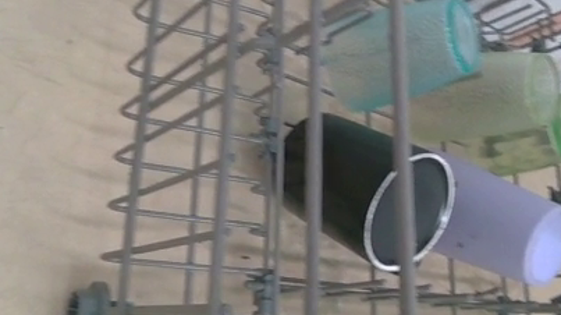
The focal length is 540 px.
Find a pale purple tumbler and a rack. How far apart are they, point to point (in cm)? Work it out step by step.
Pale purple tumbler: at (506, 230), depth: about 38.1 cm
Rack: at (252, 307), depth: about 39.4 cm
Offset in the image plane: about 18.8 cm
Depth offset = 39.4 - 38.1 = 1.3 cm
Distance = sqrt(offset in the image plane^2 + depth offset^2) = sqrt(18.8^2 + 1.3^2) = 18.8 cm
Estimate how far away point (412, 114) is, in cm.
47.8
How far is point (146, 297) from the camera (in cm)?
34.5
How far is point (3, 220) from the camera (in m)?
0.30
